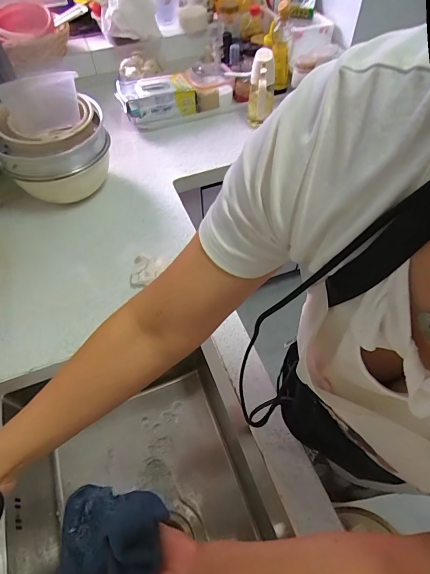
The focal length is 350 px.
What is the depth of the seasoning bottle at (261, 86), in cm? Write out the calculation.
Edges: (262, 47), (256, 126)
Actual size ≈ 22.5 cm
Size in the image = √((262 - 256)² + (126 - 47)²) = 79 px
Depth = focal length · actual size / size in the image = 350 · 22.5 / 79 = 99.7 cm
